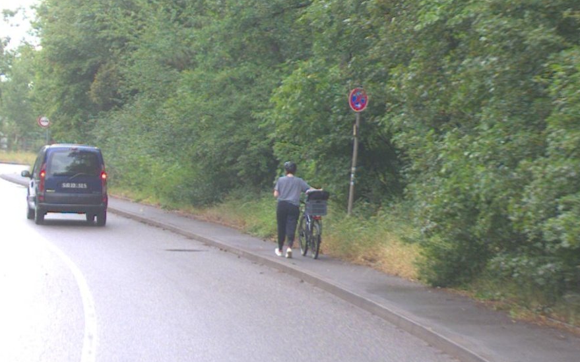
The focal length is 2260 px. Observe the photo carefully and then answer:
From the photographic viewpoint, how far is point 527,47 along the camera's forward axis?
82.1ft

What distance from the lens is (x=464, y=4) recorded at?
80.0 feet

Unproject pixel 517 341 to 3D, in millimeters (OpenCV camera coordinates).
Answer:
(1981, 1389, 19612)

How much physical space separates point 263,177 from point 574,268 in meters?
34.8

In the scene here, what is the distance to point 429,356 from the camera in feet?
63.1

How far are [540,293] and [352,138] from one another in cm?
1710

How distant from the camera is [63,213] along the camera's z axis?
50911mm

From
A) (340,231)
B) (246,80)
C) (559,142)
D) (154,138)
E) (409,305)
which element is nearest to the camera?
(559,142)

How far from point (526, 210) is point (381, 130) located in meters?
17.0

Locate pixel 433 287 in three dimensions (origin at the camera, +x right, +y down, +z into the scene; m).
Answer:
(1.76, 1.29, 27.60)

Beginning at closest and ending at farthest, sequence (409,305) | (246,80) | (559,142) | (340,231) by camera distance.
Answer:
(559,142) < (409,305) < (340,231) < (246,80)

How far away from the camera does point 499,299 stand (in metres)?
25.5

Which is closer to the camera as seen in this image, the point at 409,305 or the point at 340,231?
the point at 409,305

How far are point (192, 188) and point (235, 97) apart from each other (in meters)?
11.2

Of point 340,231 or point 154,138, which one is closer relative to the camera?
point 340,231

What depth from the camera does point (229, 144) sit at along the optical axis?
5303 centimetres

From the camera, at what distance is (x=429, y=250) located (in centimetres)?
3238

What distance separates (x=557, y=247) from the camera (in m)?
23.0

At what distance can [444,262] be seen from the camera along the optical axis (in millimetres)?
28894

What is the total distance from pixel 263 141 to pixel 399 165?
8.26 meters

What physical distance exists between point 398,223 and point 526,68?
1418 cm

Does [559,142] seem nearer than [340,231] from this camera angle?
Yes

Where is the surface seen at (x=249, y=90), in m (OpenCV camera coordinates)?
(-0.91, -2.02, 50.74)
